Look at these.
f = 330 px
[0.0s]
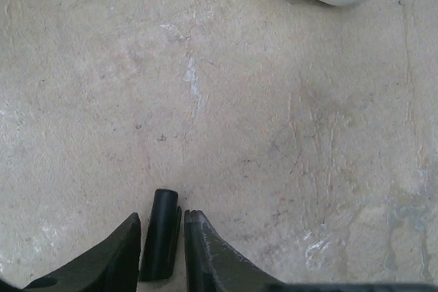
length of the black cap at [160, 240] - 0.042 metres.
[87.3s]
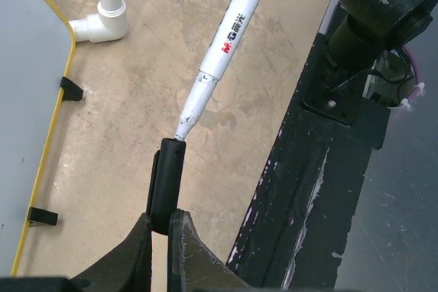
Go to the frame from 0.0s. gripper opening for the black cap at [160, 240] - 0.015 metres.
